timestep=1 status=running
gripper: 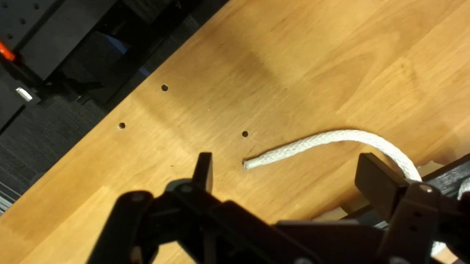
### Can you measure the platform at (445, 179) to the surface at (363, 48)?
About 22.4 centimetres.

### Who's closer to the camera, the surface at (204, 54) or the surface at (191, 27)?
The surface at (204, 54).

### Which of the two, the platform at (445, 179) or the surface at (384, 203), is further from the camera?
The platform at (445, 179).

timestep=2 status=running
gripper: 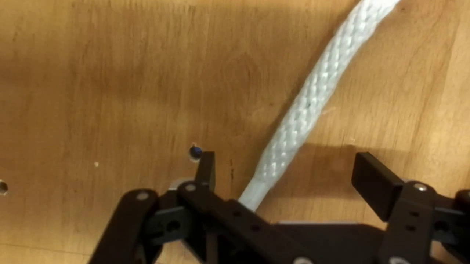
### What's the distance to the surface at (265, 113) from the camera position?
About 16.9 centimetres.

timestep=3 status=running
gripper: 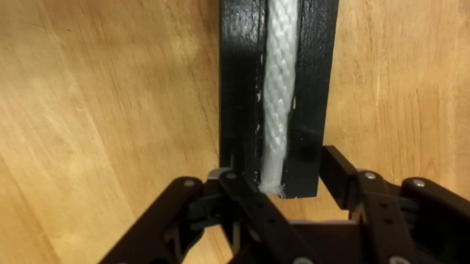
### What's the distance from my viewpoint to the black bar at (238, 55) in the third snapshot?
About 15.3 centimetres.

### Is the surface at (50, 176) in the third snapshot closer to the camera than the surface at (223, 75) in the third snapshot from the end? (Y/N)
Y.

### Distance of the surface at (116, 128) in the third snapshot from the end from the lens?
About 38.1 centimetres.

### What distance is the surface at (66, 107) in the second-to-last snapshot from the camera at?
About 17.1 centimetres.

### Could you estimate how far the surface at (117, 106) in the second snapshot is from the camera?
About 17.0 centimetres.

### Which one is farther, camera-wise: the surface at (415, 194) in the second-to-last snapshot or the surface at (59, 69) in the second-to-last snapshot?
The surface at (59, 69) in the second-to-last snapshot.

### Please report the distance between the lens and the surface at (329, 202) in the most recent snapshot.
About 26.1 centimetres.

